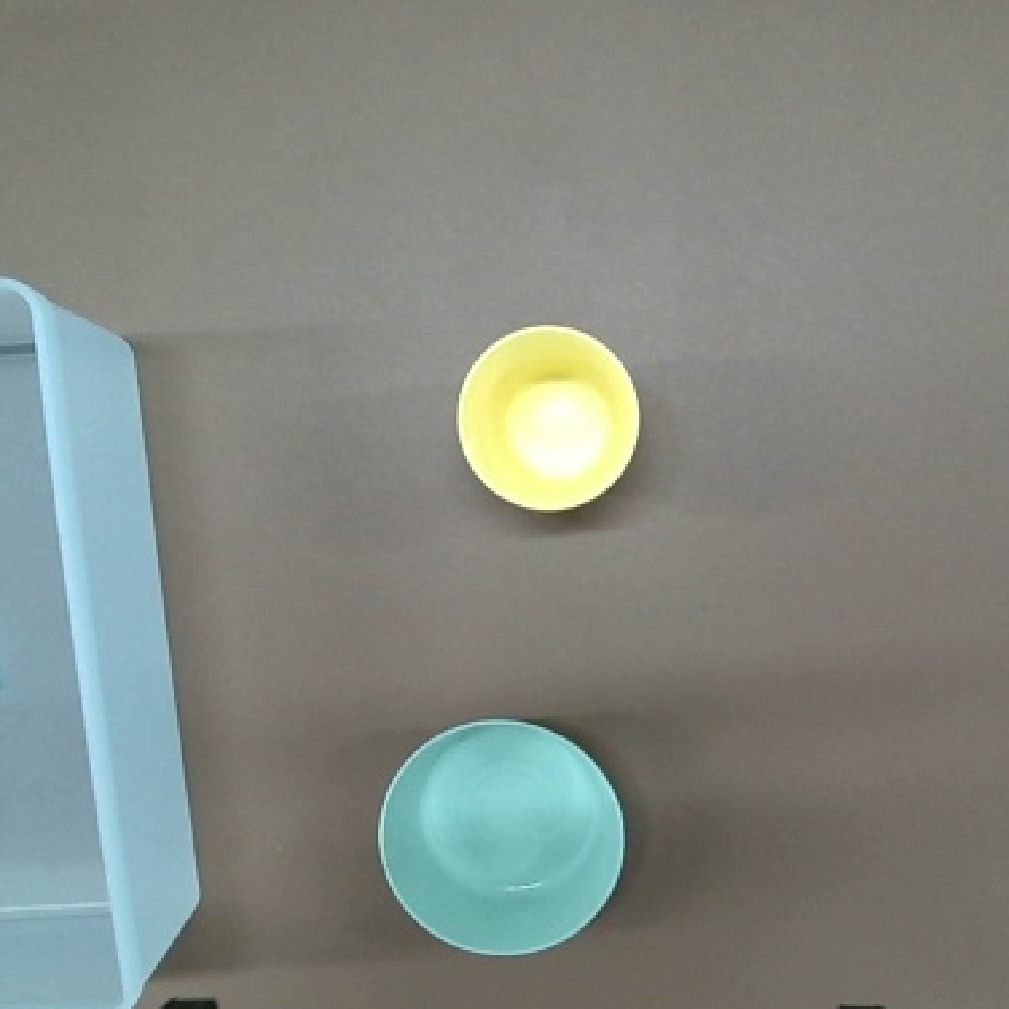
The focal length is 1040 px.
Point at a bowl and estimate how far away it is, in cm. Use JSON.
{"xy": [503, 833], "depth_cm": 55.6}
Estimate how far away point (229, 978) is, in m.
0.572
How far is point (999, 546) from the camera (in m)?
0.528
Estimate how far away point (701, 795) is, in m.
0.552
